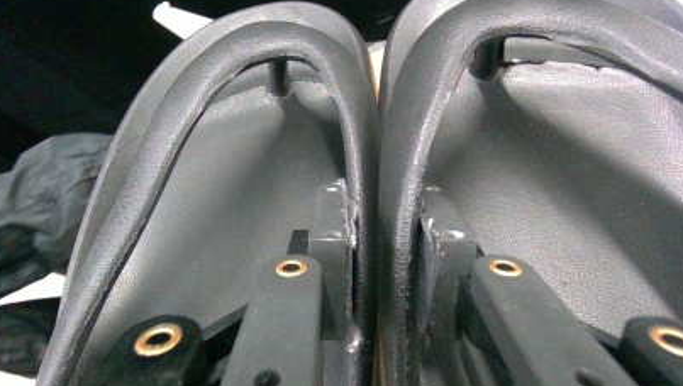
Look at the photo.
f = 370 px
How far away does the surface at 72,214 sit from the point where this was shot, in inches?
12.7
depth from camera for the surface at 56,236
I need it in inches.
12.7
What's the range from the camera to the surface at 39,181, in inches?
13.0
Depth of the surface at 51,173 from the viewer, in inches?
13.0
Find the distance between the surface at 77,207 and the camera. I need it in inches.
12.7
